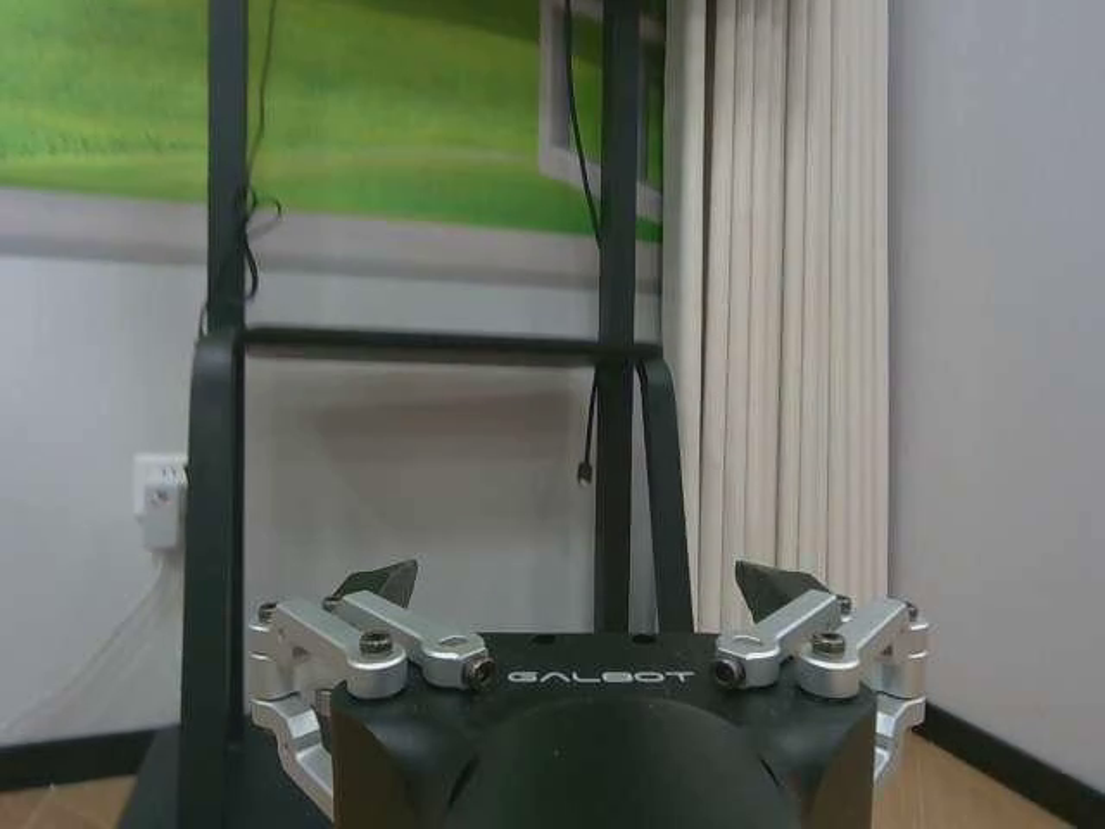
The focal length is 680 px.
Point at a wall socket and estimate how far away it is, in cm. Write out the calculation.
Location: (159, 498)
Edge pixels: (159, 453), (159, 551)
Size in pixels = 551 - 453 = 98 px
Real size ≈ 13.1 cm
Distance = focal length × real size / size in pixels = 680 × 13.1 / 98 = 90.9 cm
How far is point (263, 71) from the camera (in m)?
0.928
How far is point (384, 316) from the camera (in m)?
0.988
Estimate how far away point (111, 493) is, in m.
0.893
